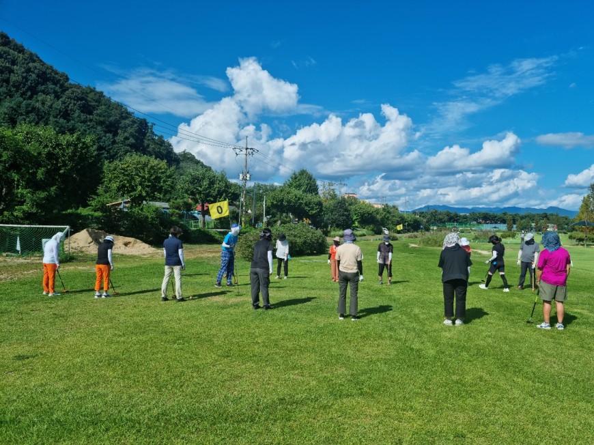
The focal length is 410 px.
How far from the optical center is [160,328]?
8680 millimetres

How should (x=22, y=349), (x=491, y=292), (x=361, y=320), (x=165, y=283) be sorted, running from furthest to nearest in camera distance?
1. (x=491, y=292)
2. (x=165, y=283)
3. (x=361, y=320)
4. (x=22, y=349)

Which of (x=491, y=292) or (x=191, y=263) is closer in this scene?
(x=491, y=292)

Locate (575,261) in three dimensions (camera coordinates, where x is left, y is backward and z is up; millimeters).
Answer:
(-22067, -32688, -3060)

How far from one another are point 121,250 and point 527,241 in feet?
85.8

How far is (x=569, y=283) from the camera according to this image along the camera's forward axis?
59.0ft

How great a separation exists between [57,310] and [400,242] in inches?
1956

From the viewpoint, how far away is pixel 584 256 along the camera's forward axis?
1476 inches

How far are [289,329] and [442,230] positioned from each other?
222ft

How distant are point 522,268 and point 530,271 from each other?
0.89ft

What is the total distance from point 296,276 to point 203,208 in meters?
48.0

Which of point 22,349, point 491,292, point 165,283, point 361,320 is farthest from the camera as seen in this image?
point 491,292

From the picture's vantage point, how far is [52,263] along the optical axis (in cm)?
1269

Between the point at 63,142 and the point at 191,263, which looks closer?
the point at 191,263

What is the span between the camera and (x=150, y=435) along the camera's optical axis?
438 cm

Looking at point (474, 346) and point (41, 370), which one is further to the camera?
point (474, 346)

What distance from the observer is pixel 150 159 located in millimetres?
57625

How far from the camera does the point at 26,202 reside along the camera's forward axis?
28.0m

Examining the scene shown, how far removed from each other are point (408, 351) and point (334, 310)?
352cm

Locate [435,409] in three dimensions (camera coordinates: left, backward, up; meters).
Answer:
(-1.70, -5.06, -2.30)

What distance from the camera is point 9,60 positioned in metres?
68.6

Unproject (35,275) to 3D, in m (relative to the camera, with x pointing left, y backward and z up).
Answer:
(10.88, -17.17, -2.20)

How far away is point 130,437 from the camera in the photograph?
4.34m
